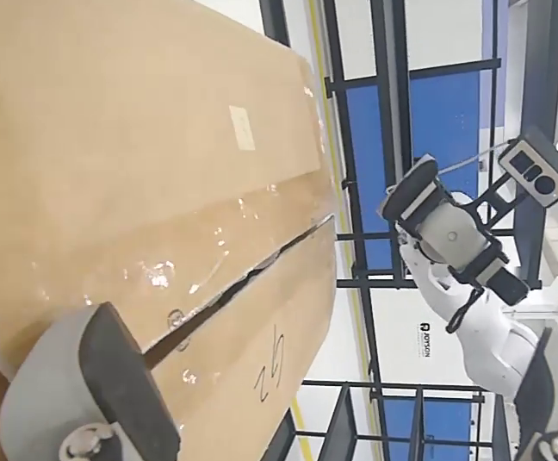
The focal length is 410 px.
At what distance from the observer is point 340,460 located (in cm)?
152.3

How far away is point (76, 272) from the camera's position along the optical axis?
0.373 feet

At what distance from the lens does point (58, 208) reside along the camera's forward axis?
113 mm

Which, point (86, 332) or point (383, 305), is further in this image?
point (383, 305)

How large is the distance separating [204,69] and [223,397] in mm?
139

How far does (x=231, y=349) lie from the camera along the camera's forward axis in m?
0.191

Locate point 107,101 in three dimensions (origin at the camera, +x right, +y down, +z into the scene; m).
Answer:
(-0.049, -0.036, 0.135)

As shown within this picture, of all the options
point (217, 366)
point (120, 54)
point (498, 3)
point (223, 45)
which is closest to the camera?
point (120, 54)

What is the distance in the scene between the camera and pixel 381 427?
3484 millimetres

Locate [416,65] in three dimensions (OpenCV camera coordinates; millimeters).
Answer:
(906, -1082, 2845)

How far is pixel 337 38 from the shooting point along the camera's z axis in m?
2.951

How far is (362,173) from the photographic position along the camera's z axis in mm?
3214

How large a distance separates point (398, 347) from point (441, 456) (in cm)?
115.3

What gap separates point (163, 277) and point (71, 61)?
0.212 ft

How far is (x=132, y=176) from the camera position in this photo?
0.139 metres

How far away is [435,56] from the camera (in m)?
2.781

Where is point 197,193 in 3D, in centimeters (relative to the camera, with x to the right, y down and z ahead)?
(-3.1, -1.4, 17.1)

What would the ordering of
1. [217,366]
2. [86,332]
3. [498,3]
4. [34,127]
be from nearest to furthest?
[86,332]
[34,127]
[217,366]
[498,3]

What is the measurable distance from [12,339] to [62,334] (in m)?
0.013

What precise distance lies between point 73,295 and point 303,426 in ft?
7.645

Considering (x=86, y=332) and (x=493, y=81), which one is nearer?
(x=86, y=332)

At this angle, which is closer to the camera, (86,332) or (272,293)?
(86,332)

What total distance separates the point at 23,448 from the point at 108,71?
0.105 m
